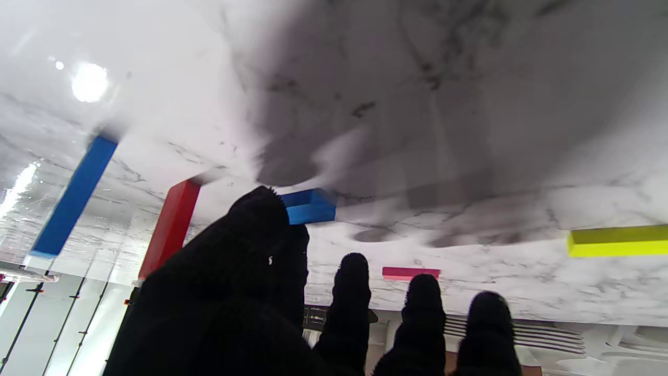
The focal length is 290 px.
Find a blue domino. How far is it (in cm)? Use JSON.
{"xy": [47, 247], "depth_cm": 8.7}
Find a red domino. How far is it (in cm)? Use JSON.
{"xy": [393, 273], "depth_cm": 23.1}
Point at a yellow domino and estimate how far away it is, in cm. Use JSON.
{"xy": [616, 242], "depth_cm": 11.7}
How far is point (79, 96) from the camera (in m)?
0.084
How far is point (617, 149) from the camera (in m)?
0.076
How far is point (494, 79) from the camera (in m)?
0.061
